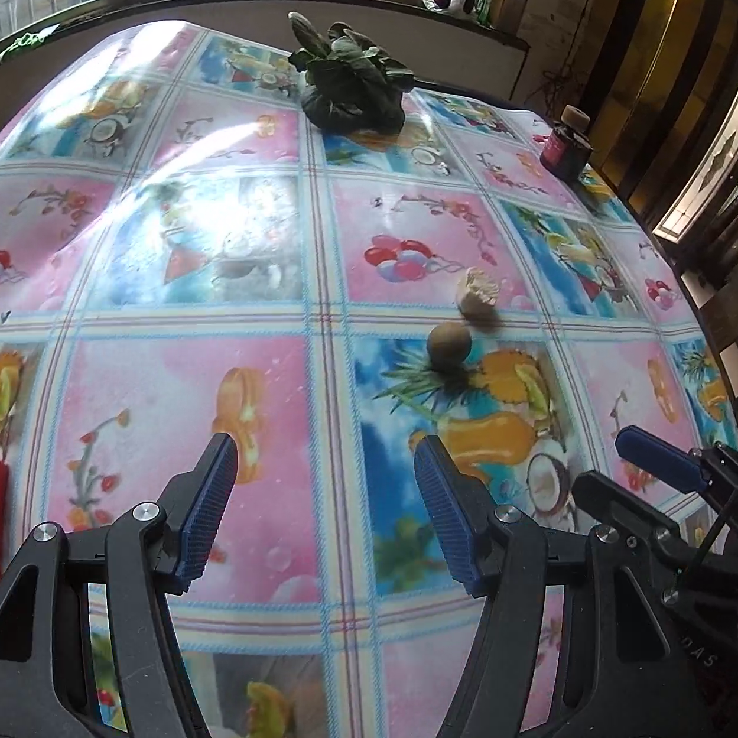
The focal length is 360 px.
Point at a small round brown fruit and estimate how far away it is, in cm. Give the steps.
Pixel: (448, 341)
Endpoints: (449, 322), (449, 369)
Size in pixels = 369 - 322 = 47 px
Actual size ≈ 2.3 cm
Distance = focal length · actual size / size in pixels = 360 · 2.3 / 47 = 17.6 cm
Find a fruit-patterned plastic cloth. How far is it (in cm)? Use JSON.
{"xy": [159, 264], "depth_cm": 19.8}
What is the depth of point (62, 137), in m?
0.213
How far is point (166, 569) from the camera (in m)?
0.062
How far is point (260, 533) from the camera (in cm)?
13.3
